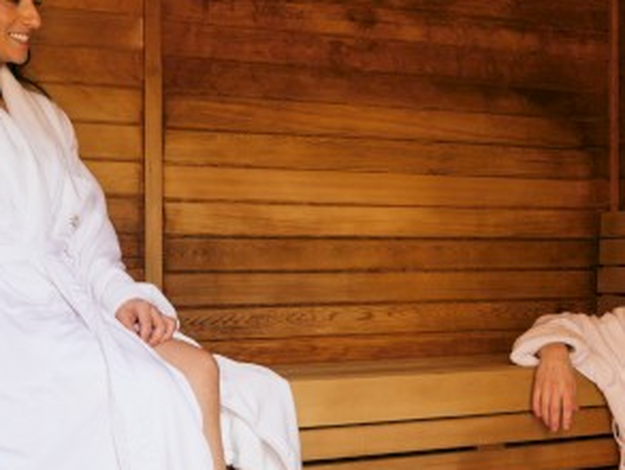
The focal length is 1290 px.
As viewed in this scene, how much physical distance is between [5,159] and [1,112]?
0.11m

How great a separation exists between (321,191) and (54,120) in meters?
0.85

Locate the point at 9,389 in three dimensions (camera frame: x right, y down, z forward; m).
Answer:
(-0.55, 0.28, 2.34)

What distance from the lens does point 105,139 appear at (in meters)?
3.18

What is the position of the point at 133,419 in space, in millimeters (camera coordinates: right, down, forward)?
(-325, 336, 2350)

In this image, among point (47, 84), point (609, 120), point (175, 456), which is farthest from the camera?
point (609, 120)

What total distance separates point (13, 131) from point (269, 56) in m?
0.91

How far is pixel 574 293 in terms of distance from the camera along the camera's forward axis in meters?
3.78

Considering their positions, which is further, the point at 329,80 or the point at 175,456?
the point at 329,80

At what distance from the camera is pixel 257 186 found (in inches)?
132

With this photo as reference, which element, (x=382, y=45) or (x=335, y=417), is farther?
(x=382, y=45)

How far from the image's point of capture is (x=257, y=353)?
3.33 metres

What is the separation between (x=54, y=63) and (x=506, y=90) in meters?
1.31

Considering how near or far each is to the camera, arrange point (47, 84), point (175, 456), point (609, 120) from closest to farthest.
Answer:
point (175, 456) < point (47, 84) < point (609, 120)

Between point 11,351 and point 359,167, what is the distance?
1367 millimetres

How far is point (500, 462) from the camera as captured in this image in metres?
2.89

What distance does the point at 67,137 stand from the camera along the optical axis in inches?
113

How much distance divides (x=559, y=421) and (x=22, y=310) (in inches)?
48.5

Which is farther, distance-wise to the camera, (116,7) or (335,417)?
(116,7)

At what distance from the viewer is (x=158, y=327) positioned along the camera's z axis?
2576 mm

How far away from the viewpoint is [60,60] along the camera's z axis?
10.3 feet

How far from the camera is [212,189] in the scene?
3.30m

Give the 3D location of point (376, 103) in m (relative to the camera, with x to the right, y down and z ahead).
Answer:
(0.17, -0.36, 3.52)
